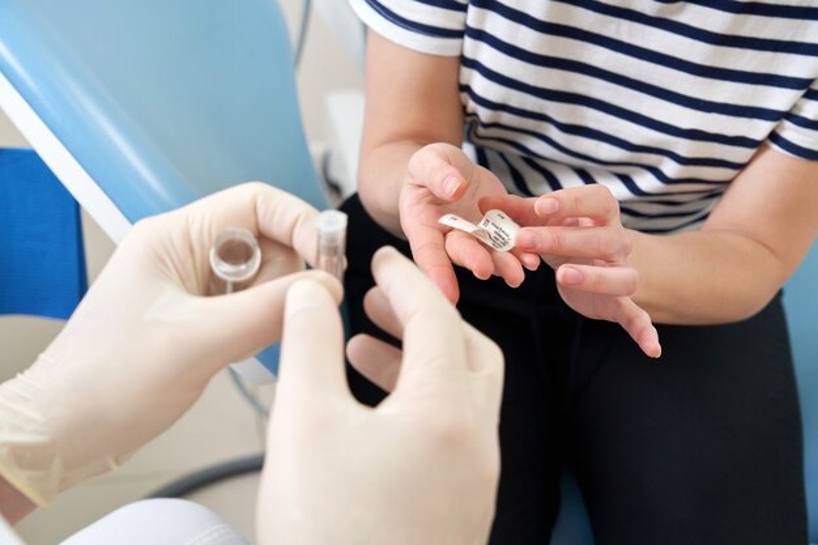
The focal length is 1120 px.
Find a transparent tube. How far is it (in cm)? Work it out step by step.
Pixel: (331, 242)
Opposite edges: (331, 211), (331, 273)
Size in pixels = 273 - 211 = 62 px
Real size ≈ 3.3 cm
Distance from the camera = focal length · real size / size in pixels = 1120 · 3.3 / 62 = 59.6 cm
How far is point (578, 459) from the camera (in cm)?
83.7
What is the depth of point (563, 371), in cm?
84.3
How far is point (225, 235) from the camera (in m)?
0.614
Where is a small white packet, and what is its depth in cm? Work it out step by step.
Pixel: (488, 229)
Opposite edges: (438, 220), (515, 234)
Size in pixels = √((515 - 438)² + (234 - 220)²) = 78 px
Real size ≈ 4.4 cm
Distance from the camera = focal length · real size / size in pixels = 1120 · 4.4 / 78 = 63.2 cm
